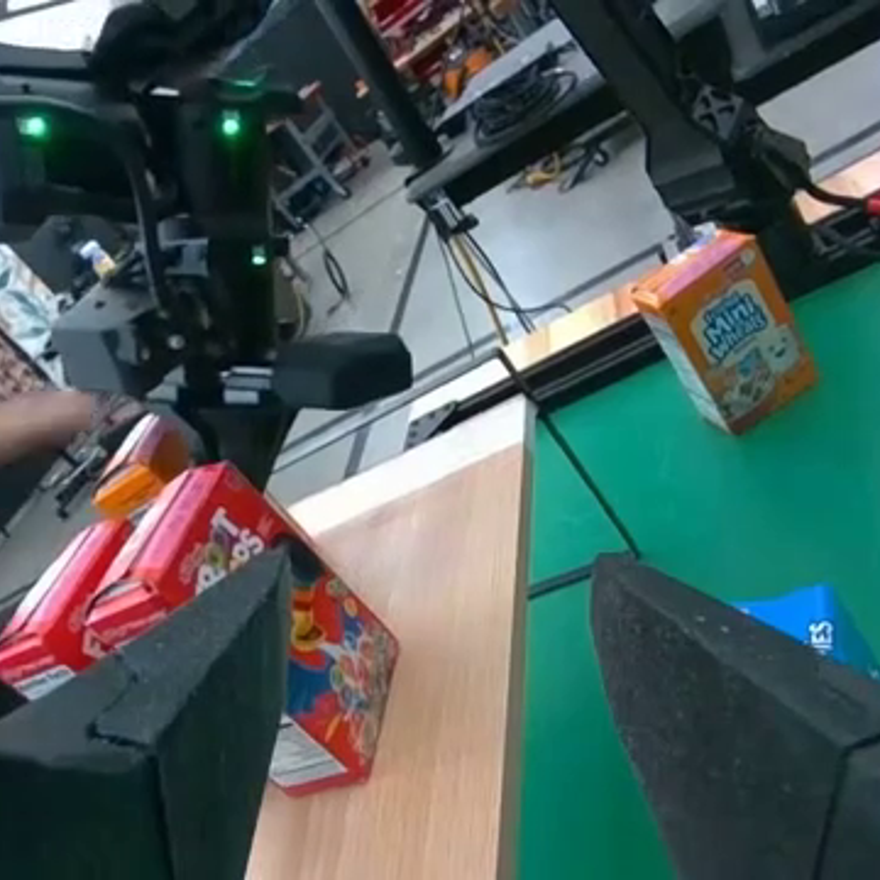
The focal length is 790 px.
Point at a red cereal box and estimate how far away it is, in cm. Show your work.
Position in the image: (47, 649)
Edges: (20, 689), (128, 527)
Apparent span = sqrt((128 - 20)**2 + (689 - 527)**2) = 195 px
Real span ~ 7.8 cm
Depth = focal length * real span / apparent span = 790 * 7.8 / 195 = 31.6 cm
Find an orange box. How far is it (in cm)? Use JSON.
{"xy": [710, 301], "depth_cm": 50.5}
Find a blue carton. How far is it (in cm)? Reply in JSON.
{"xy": [807, 614], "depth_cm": 27.2}
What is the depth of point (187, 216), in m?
0.352
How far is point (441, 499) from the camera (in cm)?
43.7
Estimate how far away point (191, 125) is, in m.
0.344
